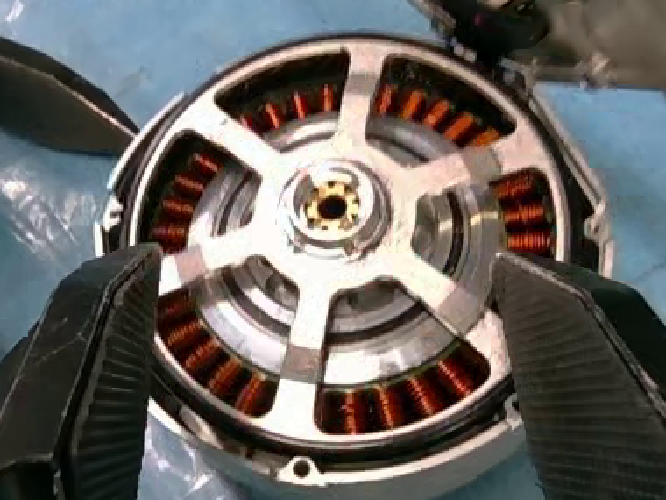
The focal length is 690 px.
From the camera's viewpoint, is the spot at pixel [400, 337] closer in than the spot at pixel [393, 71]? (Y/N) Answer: Y
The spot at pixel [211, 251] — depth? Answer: 12.9 cm or so.
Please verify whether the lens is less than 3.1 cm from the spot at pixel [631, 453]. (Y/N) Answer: N
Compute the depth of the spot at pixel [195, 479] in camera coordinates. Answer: I'd estimate 13.9 cm.
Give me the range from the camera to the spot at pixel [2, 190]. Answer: 18.2 cm, roughly.
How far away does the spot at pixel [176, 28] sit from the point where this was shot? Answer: 20.8 cm or so.
